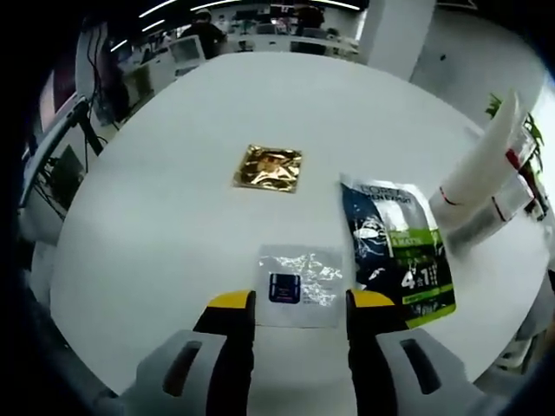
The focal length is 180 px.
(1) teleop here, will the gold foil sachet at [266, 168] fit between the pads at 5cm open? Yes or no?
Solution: no
